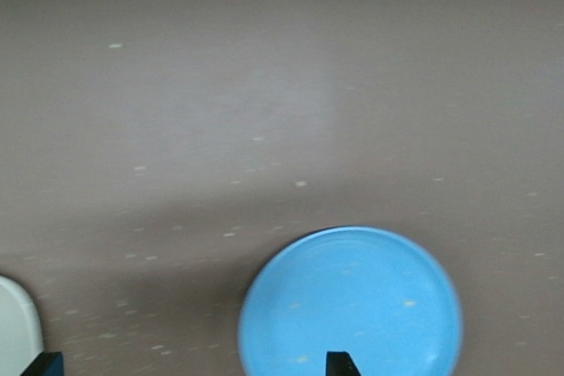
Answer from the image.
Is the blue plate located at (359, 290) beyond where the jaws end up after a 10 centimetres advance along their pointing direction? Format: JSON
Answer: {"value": true}
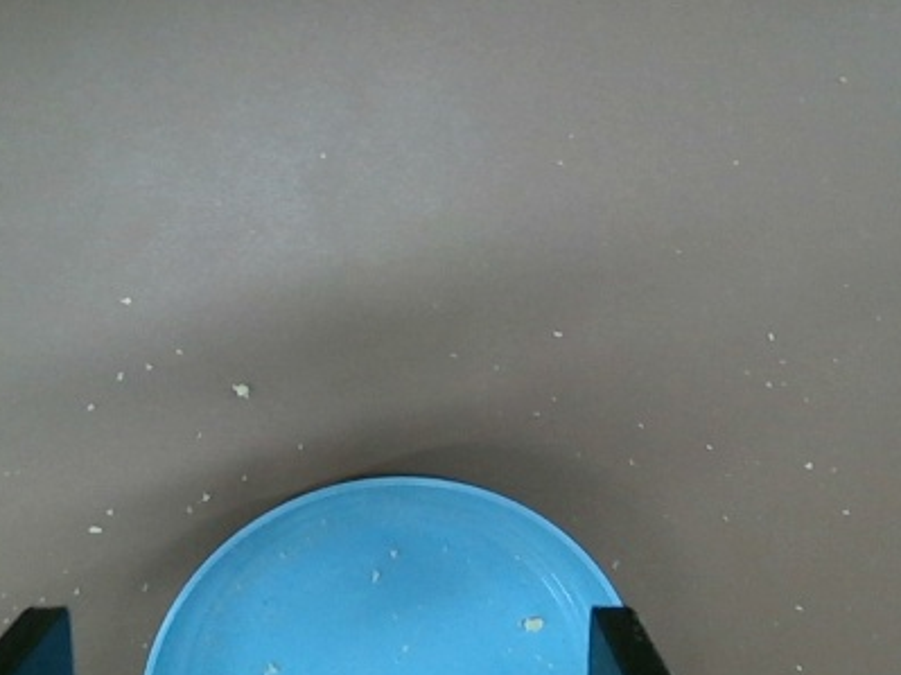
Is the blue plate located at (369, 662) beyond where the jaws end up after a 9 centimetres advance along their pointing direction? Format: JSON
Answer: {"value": true}
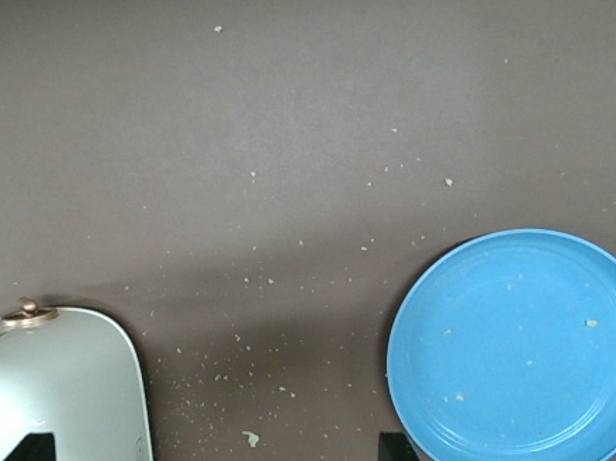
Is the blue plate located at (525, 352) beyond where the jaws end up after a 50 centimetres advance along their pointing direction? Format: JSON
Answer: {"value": false}
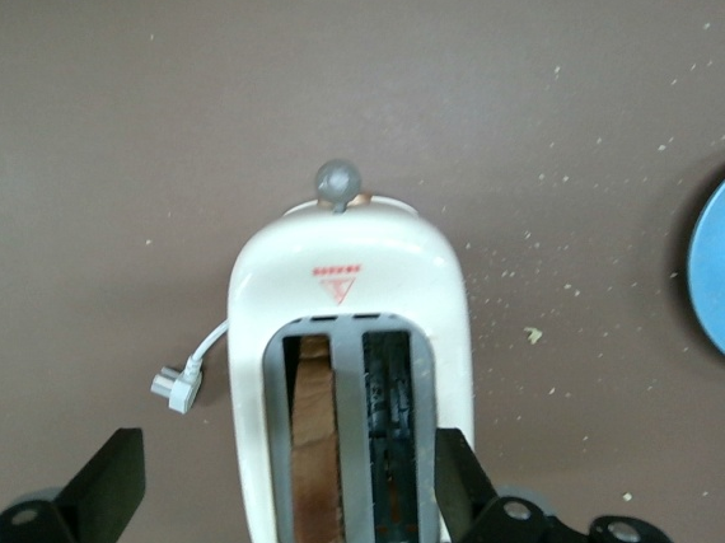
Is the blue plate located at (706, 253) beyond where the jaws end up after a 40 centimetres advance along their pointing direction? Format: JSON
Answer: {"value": false}
